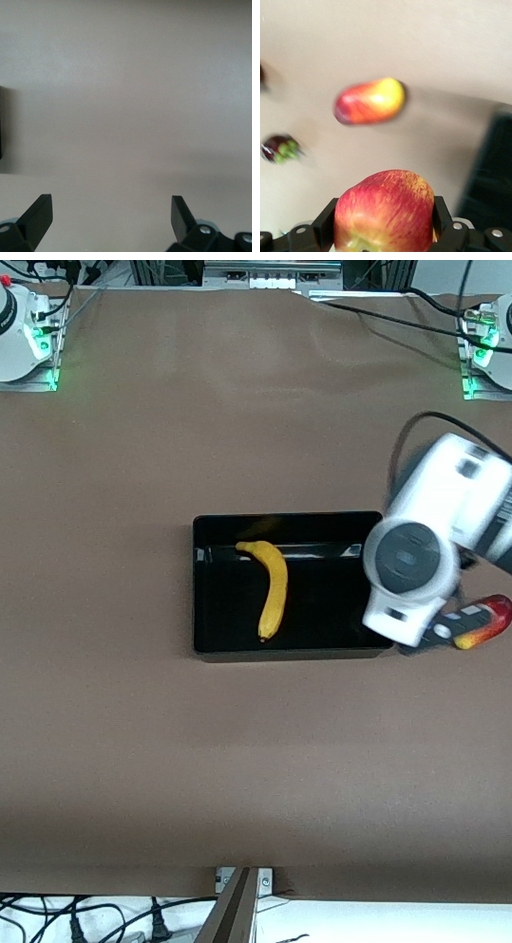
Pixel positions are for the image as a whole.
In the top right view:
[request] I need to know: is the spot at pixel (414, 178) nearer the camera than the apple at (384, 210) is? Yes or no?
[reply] No
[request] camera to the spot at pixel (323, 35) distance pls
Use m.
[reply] Around 0.350 metres
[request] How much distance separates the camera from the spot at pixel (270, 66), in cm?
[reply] Around 42.5 centimetres
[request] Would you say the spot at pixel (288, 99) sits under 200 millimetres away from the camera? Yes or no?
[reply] No
